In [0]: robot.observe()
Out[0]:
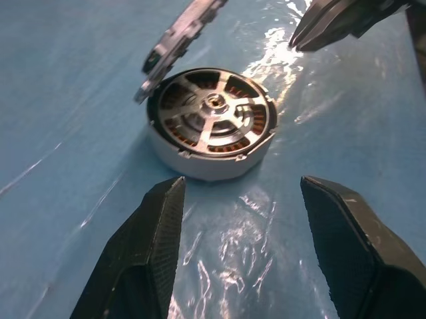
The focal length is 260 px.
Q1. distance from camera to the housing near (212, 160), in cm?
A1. 16.4

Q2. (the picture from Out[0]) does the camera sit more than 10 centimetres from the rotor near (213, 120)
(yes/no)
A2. Yes.

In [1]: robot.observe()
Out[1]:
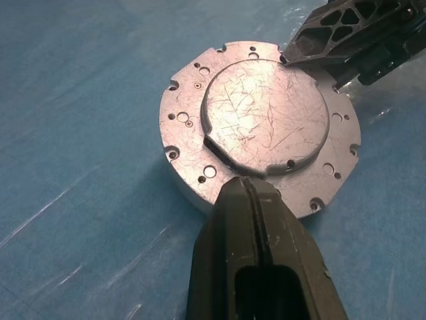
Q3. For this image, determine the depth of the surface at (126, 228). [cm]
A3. 12.5

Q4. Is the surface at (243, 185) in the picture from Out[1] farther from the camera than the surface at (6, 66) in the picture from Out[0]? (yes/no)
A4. No.

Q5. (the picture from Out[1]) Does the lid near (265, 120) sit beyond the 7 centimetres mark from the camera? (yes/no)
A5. Yes.

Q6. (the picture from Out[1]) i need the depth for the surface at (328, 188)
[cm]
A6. 11.1

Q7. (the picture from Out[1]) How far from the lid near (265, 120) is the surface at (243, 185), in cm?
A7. 4.6

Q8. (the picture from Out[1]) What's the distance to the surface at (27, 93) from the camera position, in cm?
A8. 18.6

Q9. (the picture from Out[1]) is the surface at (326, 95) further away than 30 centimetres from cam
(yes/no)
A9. No.

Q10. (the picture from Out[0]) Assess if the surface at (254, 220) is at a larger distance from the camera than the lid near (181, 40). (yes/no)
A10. Yes.

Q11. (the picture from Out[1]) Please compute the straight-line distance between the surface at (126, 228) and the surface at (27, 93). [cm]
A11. 13.9

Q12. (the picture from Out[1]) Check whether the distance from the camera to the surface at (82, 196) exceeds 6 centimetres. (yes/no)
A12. Yes.

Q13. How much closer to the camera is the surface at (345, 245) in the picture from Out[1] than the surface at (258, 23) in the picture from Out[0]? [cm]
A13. 21.2

